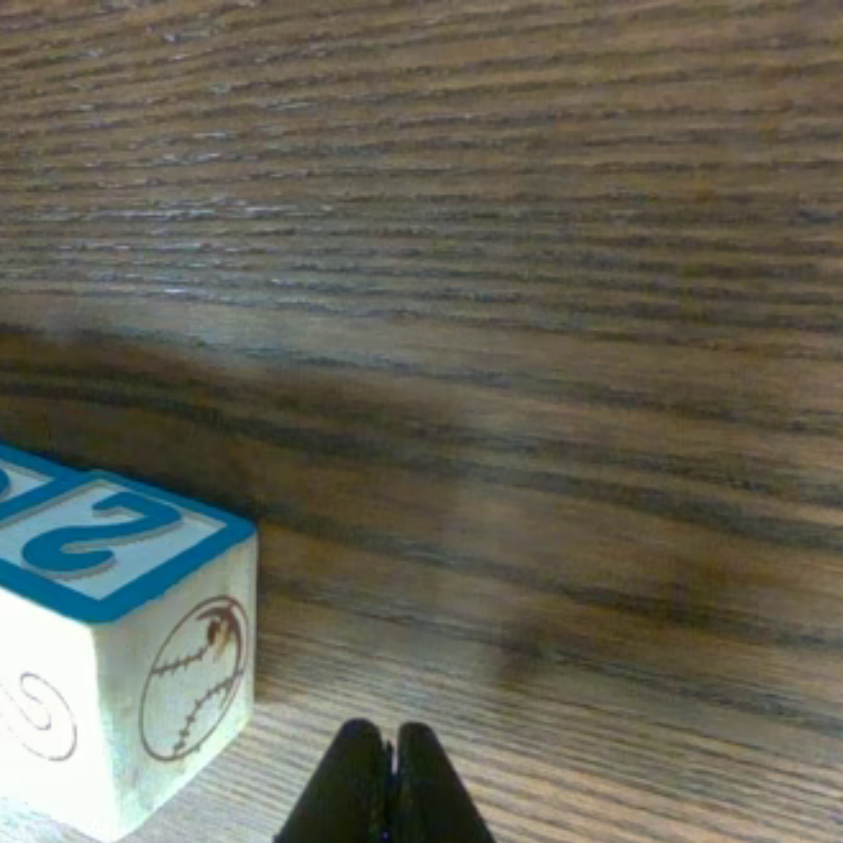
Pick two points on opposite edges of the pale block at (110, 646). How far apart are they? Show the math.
Physical size: about 4.5 cm
Endpoints: (60, 482), (159, 805)
Apparent size = sqrt((159 - 60)^2 + (805 - 482)^2) = 338 px
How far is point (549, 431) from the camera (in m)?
0.088
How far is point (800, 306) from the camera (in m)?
0.073
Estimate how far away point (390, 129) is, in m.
0.086
